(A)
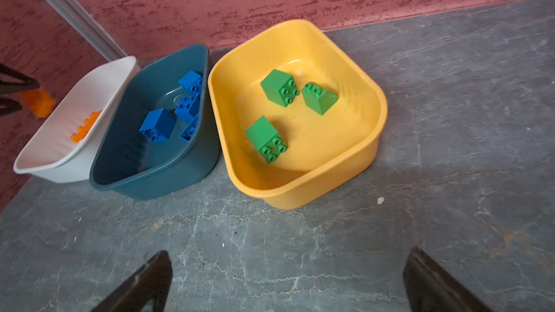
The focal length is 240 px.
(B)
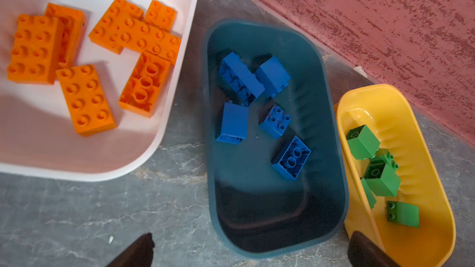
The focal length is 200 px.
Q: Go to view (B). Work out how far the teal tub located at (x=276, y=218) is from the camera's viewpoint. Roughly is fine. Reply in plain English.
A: Measured from the camera, the teal tub located at (x=276, y=218) is 26 centimetres away.
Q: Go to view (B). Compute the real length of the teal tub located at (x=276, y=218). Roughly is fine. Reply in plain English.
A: End to end, the teal tub located at (x=276, y=218) spans about 24 centimetres.
